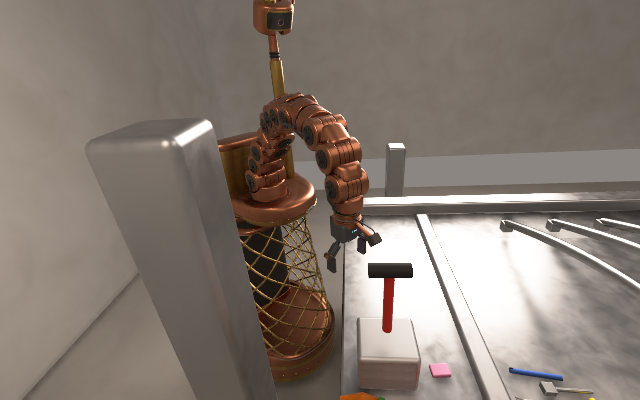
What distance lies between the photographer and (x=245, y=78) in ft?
13.192

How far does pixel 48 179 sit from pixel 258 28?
156.4 cm

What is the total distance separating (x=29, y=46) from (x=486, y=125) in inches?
179.17

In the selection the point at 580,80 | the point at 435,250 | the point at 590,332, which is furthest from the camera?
the point at 580,80

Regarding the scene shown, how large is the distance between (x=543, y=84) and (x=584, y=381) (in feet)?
13.532

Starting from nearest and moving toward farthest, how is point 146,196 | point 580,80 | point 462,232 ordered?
point 146,196
point 462,232
point 580,80

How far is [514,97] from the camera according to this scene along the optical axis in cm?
384.8

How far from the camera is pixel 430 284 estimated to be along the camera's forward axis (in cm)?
113.8

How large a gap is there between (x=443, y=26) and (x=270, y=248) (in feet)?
11.505

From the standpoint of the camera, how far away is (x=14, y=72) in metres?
1.560

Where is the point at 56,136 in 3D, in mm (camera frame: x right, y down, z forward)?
(-1573, -379, 1775)

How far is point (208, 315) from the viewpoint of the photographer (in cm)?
52.7

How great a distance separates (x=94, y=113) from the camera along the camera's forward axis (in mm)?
2042

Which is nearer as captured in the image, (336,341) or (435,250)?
(435,250)

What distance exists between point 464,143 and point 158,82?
3811mm

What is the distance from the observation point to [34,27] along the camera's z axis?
1.665 m

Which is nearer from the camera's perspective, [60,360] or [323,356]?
[323,356]

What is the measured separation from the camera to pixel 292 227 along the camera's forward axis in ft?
4.473

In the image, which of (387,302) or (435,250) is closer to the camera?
(387,302)

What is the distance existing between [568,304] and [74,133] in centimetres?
267.8

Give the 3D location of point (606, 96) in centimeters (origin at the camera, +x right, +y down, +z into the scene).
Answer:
(361.7, -130.7, 375.3)

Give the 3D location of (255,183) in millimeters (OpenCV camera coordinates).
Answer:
(-258, -66, 1188)

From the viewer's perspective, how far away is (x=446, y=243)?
1356 mm
